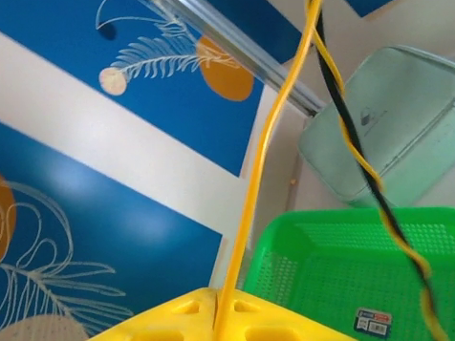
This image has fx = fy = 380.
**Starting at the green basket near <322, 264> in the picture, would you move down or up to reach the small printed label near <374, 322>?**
down

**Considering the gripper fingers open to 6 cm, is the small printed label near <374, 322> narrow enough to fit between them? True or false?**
true

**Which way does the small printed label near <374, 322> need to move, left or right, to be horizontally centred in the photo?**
left

